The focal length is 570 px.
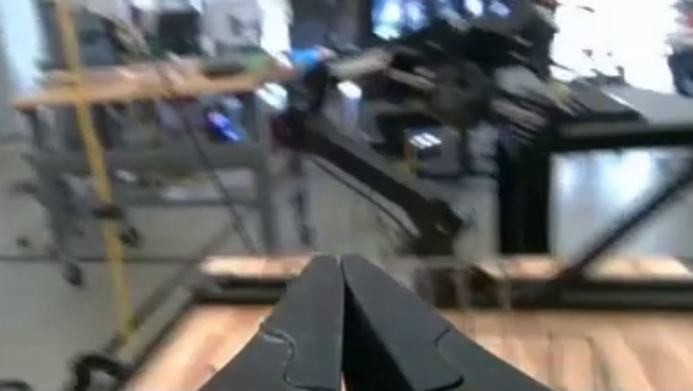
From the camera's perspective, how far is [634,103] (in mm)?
1362

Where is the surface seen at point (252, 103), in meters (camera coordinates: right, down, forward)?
(-0.414, -0.402, 2.457)

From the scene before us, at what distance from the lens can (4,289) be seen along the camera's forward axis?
9.727 feet

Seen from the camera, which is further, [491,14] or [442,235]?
[442,235]

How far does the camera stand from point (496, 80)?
0.63m

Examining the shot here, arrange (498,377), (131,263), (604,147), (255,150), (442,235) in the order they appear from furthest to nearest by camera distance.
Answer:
(131,263), (255,150), (604,147), (442,235), (498,377)

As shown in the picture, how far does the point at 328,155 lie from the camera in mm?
829

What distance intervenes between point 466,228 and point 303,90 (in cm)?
29.9

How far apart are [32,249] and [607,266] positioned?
11.666 ft

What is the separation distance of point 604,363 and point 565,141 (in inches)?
26.35

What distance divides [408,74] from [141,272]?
2.68m

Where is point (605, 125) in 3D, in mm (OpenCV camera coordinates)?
(538, -146, 1242)

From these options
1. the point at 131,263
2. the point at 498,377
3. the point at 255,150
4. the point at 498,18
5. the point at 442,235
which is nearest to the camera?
the point at 498,377

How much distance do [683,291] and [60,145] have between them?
2.85 m

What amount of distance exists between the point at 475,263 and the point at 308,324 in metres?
0.87

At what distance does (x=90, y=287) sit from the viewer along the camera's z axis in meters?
2.93

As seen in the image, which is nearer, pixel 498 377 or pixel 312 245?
pixel 498 377

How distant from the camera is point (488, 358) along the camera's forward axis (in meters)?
0.07

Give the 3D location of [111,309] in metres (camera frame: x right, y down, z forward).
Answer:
(-1.150, 0.556, 2.694)

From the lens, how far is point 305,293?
8.8 cm

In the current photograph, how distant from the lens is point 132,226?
3632mm

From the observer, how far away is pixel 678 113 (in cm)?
127.7

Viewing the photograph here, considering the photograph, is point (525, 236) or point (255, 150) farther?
point (255, 150)
